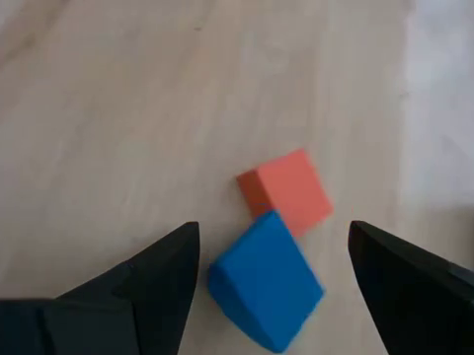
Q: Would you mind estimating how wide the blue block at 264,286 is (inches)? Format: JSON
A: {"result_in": 1.4}
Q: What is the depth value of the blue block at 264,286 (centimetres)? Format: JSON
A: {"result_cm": 10.3}
